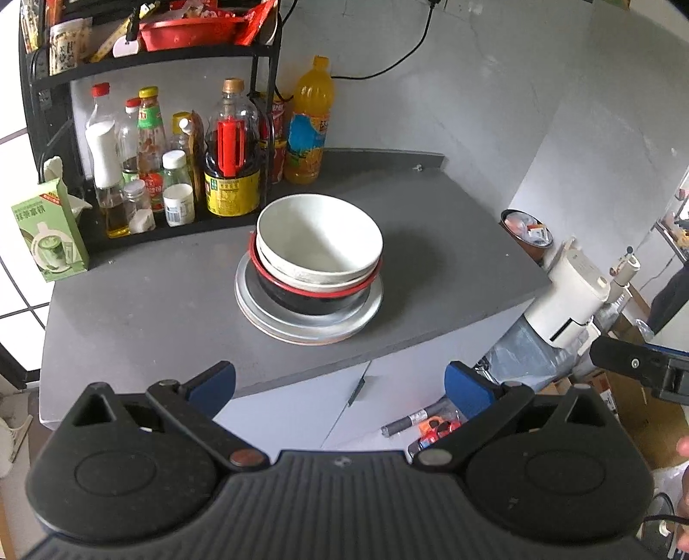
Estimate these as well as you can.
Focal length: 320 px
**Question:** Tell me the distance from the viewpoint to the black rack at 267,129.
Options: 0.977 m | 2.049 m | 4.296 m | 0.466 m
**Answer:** 0.466 m

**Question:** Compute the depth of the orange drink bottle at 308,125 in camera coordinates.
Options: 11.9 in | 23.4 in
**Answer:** 23.4 in

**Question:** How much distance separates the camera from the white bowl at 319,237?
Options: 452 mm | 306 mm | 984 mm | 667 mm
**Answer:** 452 mm

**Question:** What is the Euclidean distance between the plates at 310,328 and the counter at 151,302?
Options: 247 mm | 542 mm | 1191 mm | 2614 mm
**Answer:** 247 mm

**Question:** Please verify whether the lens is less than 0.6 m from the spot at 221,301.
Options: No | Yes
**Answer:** Yes

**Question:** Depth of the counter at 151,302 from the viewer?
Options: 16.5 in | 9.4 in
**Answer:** 16.5 in

